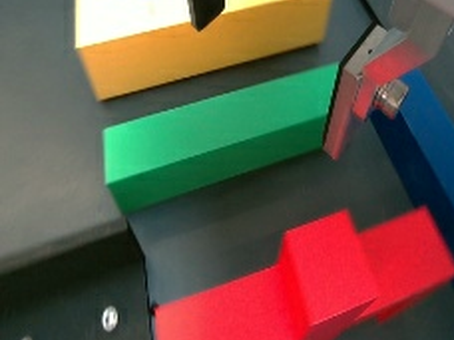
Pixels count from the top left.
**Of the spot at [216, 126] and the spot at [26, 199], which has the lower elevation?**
spot at [26, 199]

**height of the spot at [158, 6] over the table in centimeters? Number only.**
5.3

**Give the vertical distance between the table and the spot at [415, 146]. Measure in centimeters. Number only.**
3.3

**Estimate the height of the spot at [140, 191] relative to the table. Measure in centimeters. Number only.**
1.8

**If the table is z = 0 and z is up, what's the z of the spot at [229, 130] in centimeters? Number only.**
3.6

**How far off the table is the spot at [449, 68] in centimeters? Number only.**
2.8

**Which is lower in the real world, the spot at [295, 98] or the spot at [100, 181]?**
spot at [100, 181]

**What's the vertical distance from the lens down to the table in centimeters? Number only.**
22.7

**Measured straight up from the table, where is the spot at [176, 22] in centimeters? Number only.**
5.3

